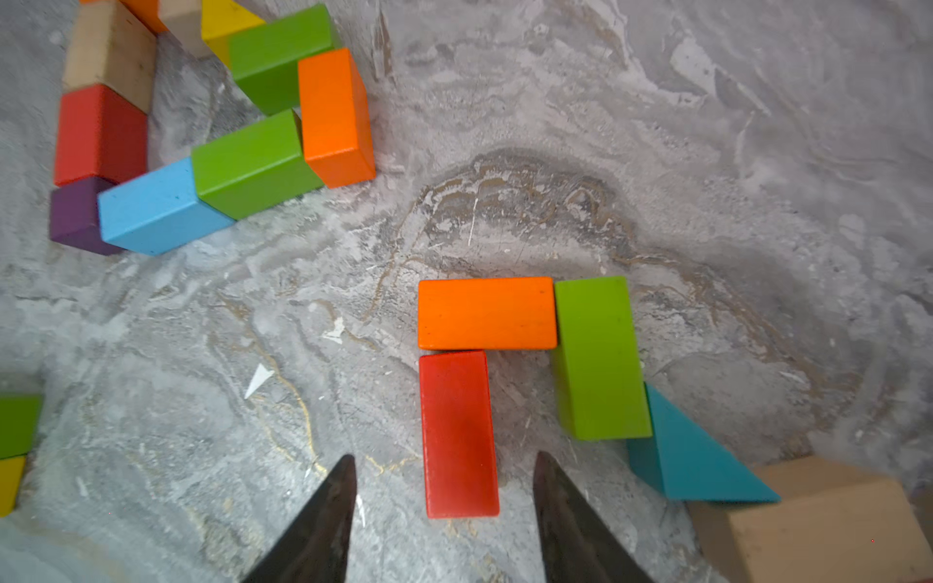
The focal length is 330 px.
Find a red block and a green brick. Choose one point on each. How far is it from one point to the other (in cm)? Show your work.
Red block: pixel (461, 482), depth ≈ 13.1 cm
Green brick: pixel (594, 357), depth ≈ 13.4 cm
Difference across the image ≈ 7.2 cm
Depth difference = 13.4 - 13.1 = 0.3 cm
Total distance = √(difference across the image² + depth difference²) = √(7.2² + 0.3²) = 7.2 cm
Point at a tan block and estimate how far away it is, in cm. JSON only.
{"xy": [112, 49], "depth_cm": 20.3}
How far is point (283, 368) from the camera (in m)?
0.179
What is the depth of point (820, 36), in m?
0.180
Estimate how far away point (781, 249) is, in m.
0.162
